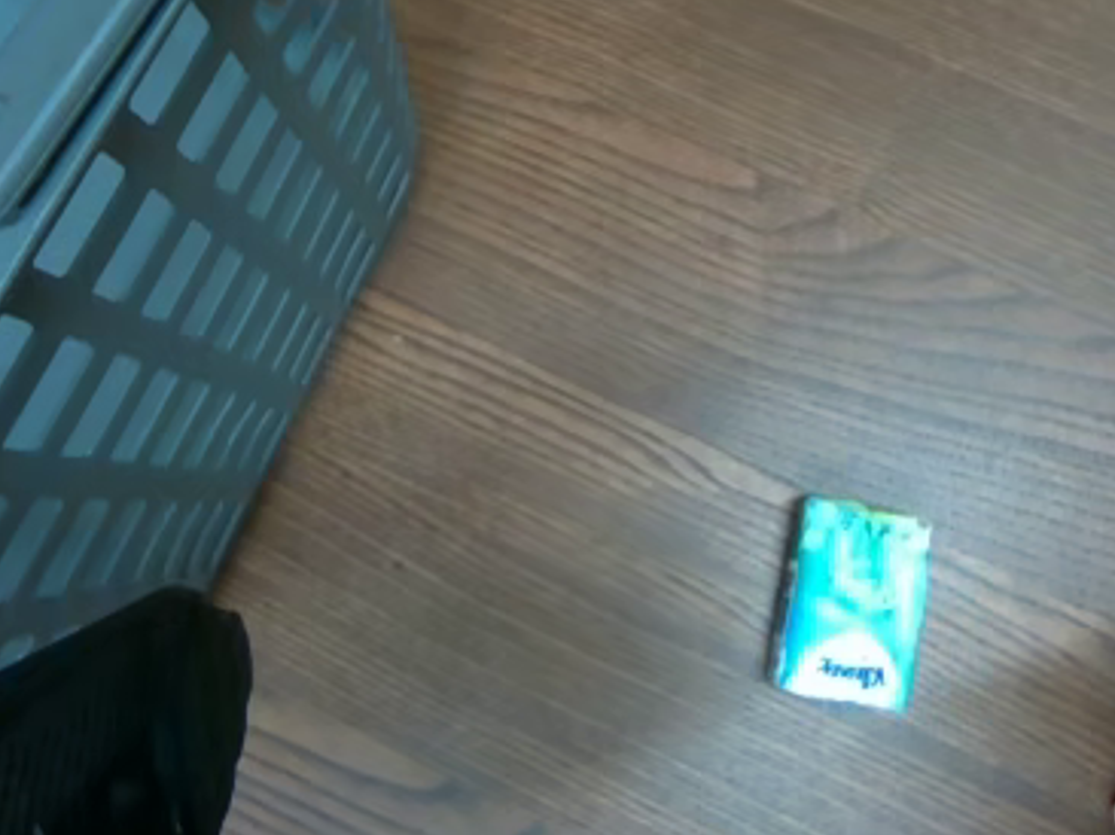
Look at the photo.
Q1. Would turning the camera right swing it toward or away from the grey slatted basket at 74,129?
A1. away from

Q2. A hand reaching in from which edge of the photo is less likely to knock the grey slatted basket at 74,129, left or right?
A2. right

